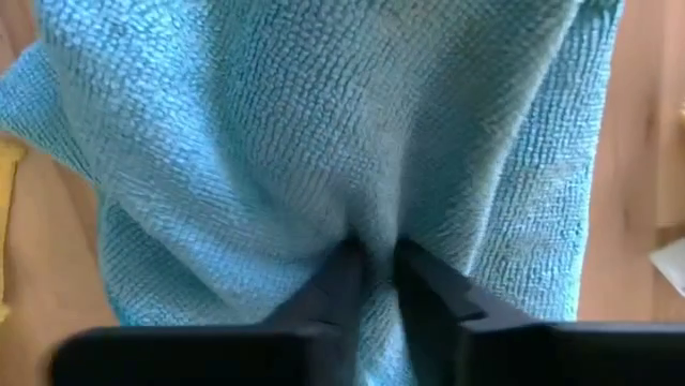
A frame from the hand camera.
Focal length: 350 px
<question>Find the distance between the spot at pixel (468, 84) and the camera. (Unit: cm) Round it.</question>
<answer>9 cm from the camera.</answer>
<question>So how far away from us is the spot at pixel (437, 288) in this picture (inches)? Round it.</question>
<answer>The spot at pixel (437, 288) sits about 3 in away.</answer>
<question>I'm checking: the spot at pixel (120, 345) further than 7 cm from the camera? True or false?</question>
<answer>False.</answer>
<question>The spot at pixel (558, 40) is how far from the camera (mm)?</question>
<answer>85 mm from the camera.</answer>
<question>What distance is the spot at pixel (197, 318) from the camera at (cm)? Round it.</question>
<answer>Maybe 12 cm.</answer>
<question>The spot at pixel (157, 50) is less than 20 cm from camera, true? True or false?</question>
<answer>True.</answer>
